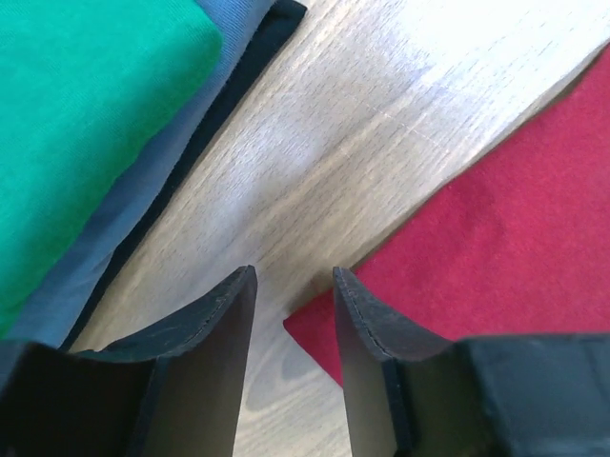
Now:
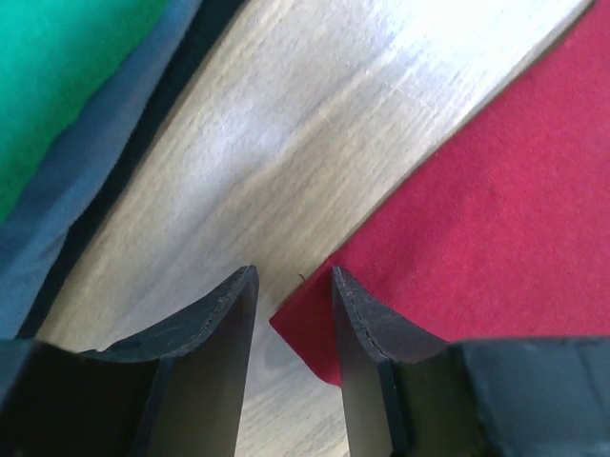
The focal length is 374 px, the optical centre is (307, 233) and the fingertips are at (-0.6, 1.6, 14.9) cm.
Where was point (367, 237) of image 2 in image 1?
[381, 261]
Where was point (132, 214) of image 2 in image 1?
[168, 233]
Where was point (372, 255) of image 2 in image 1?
[385, 275]
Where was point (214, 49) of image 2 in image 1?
[249, 91]
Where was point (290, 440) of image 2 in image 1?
[301, 448]
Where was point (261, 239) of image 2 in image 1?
[284, 260]
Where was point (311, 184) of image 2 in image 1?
[331, 212]
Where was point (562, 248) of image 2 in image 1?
[565, 281]
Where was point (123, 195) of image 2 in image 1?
[161, 217]
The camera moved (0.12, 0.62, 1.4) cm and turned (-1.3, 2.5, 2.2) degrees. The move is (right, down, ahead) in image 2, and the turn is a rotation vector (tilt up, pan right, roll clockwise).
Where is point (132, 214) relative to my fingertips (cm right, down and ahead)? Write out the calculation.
In image 1: (168, 233)
Lens distortion: small
With the camera's turn undone = (168, 233) rotated by (1.3, -2.5, -2.2) degrees = (149, 230)
Shift in x = 149 − 132 = 17 px
Pixels from centre = 149 − 307 = -158 px
Depth = (focal length × move right − pixels from centre × move ahead) ÷ shift = (374 × 0.12 − (-158) × 1.4) ÷ 17 = (44.88 − (-221.2)) ÷ 17 = 266.08 ÷ 17 = 15.7 cm
Right of the camera = (x − centre x) × depth ÷ focal length = (132 − 307) × 15.7 ÷ 374 = -7.3 cm
Down from the camera = (y − centre y) × depth ÷ focal length = (214 − 233) × 15.7 ÷ 374 = -0.8 cm
From the fingertips = (right, down, depth) − fingertips = (-7.3, -0.8, 15.7) − (-0.6, 1.6, 14.9) = (-6.7, -2.4, 0.8) cm
Between the fingers? no
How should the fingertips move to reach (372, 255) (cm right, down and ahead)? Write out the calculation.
In image 1: (385, 275)
Lens distortion: small
With the camera's turn undone = (385, 275) rotated by (1.3, -2.5, -2.2) degrees = (369, 263)
Shift in y = 263 − 255 = 8 px, too small to triangulate
Depth by eye ≈ 14.9 cm
Right of the camera = (x − centre x) × depth ÷ focal length = (372 − 307) × 14.9 ÷ 374 = 2.6 cm
Down from the camera = (y − centre y) × depth ÷ focal length = (255 − 233) × 14.9 ÷ 374 = 0.9 cm
From the fingertips = (right, down, depth) − fingertips = (2.6, 0.9, 14.9) − (-0.6, 1.6, 14.9) = (3.2, -0.7, 0.0) cm
Between the fingers? maybe
